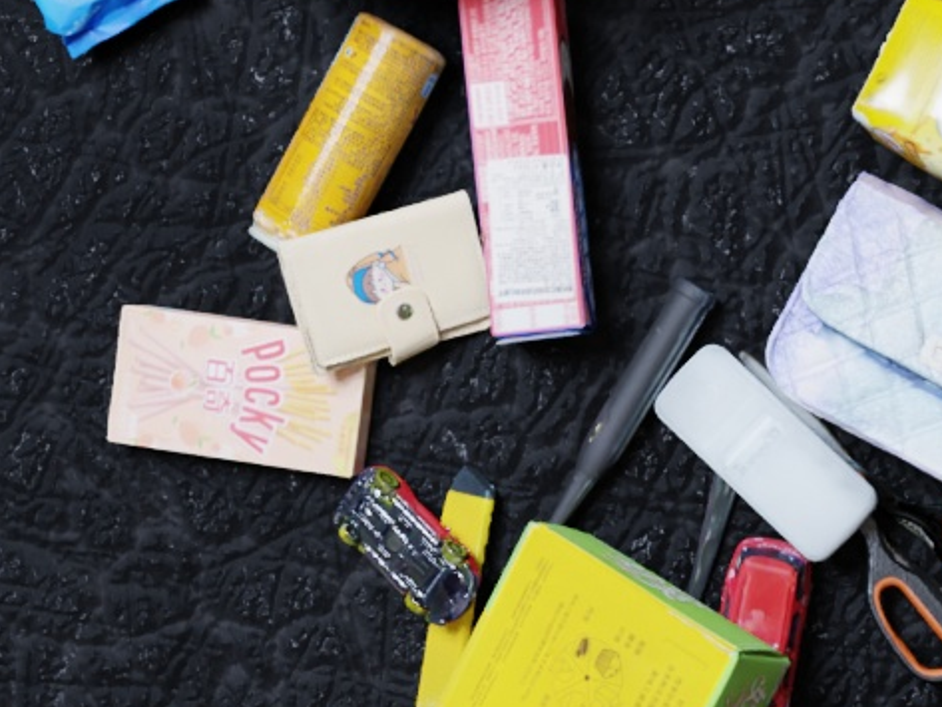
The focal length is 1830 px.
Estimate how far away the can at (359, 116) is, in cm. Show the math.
Edge pixels: (392, 25), (273, 250)
Actual size across the line of sight ~ 14.9 cm
Size in pixels = sqrt((392 - 273)**2 + (250 - 25)**2) = 255 px
Depth = focal length * actual size / size in pixels = 1830 * 14.9 / 255 = 106.9 cm
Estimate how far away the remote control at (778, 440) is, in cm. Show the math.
Edge pixels: (681, 366), (856, 533)
Actual size across the line of sight ~ 13.8 cm
Size in pixels = sqrt((856 - 681)**2 + (533 - 366)**2) = 242 px
Depth = focal length * actual size / size in pixels = 1830 * 13.8 / 242 = 104.4 cm
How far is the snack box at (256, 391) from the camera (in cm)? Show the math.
Edge pixels: (113, 372), (371, 410)
Actual size across the line of sight ~ 15.7 cm
Size in pixels = sqrt((371 - 113)**2 + (410 - 372)**2) = 261 px
Depth = focal length * actual size / size in pixels = 1830 * 15.7 / 261 = 110.1 cm
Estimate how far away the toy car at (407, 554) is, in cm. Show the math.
Edge pixels: (349, 486), (469, 609)
Actual size across the line of sight ~ 10.1 cm
Size in pixels = sqrt((469 - 349)**2 + (609 - 486)**2) = 172 px
Depth = focal length * actual size / size in pixels = 1830 * 10.1 / 172 = 107.5 cm
